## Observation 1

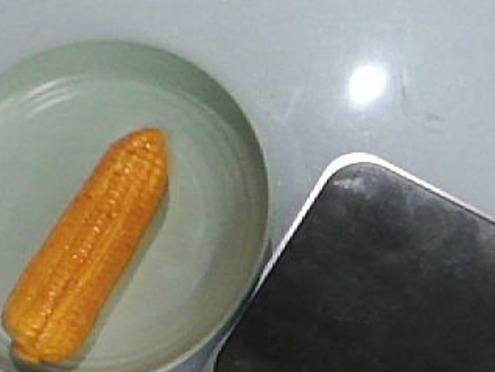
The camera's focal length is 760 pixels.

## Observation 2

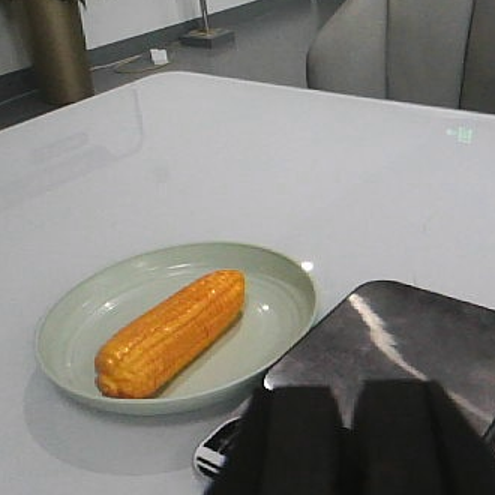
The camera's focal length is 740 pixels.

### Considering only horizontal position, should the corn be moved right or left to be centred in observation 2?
right

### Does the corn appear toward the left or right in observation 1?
left

